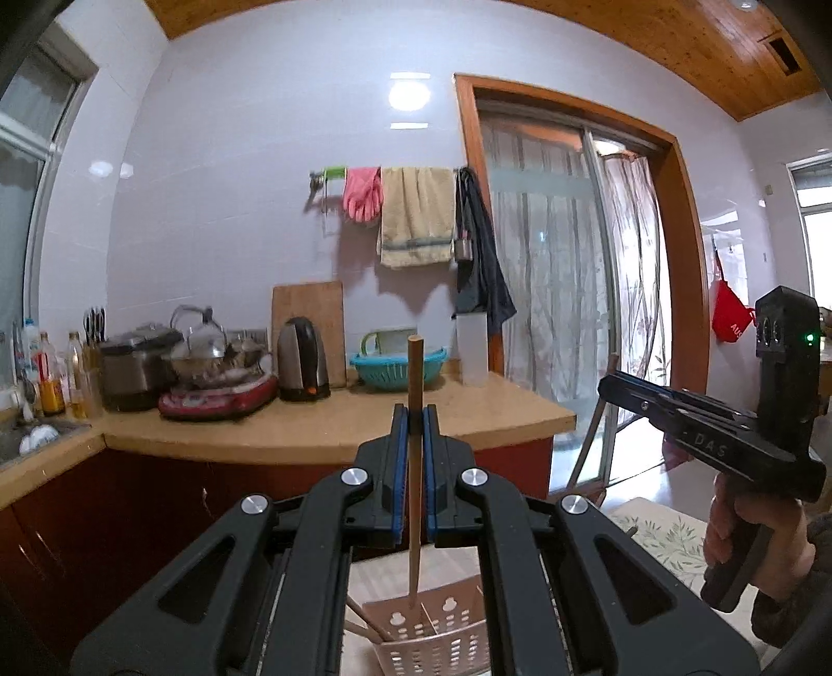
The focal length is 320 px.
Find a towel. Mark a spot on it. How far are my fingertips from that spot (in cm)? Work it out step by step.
Where the fingertips would meet: pixel (414, 419), depth ≈ 13.1 cm
Towel: pixel (420, 200), depth ≈ 101.7 cm
Ahead = object depth − fingertip depth = 101.7 − 13.1 = 88.6 cm
Right of the fingertips ≈ 1.8 cm
Down from the fingertips ≈ -49.2 cm
Distance = √(ahead² + right² + down²) = √(88.6² + 1.8² + (-49.2)²) = 101.4 cm
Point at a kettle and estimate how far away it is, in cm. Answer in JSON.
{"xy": [301, 358], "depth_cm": 81.6}
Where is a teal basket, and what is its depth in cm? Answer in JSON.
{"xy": [382, 372], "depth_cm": 87.6}
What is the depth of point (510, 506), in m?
0.066
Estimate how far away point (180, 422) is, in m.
0.622
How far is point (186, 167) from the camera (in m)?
0.986
